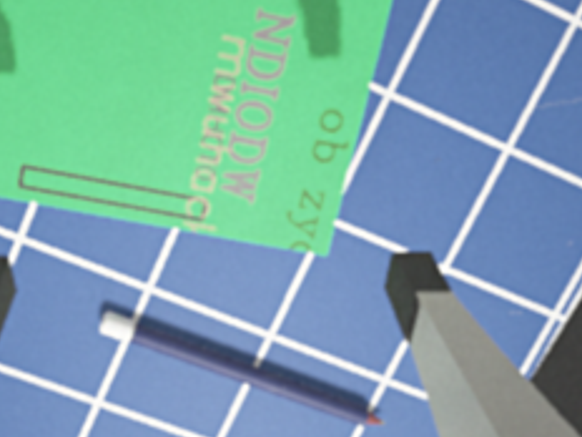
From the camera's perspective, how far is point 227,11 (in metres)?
0.179

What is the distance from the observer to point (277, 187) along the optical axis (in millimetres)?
200

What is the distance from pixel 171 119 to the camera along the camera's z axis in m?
0.186

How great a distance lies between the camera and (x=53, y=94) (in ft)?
0.575

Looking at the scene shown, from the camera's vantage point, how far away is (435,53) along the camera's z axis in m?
0.211

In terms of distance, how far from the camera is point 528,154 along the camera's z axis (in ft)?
0.752

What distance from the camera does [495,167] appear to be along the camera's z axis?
0.749 ft
